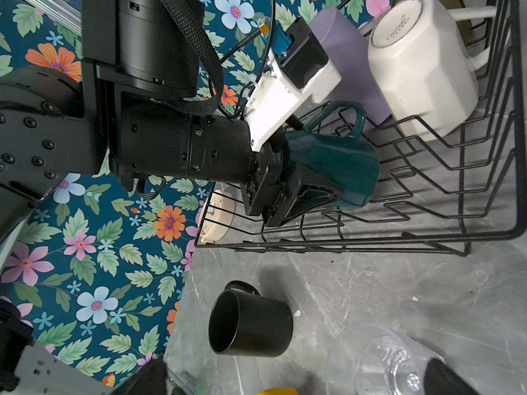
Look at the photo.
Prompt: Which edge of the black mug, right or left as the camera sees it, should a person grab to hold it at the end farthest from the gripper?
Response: left

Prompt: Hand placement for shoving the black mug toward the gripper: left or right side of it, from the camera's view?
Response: left

